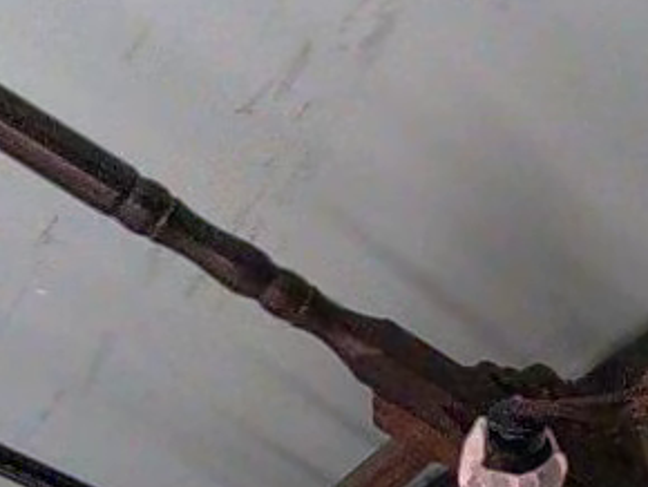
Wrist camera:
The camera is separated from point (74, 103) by 0.345 m.
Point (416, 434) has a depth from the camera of 0.247 m.
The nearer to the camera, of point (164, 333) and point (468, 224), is point (468, 224).
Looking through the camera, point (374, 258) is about 0.369 m away.
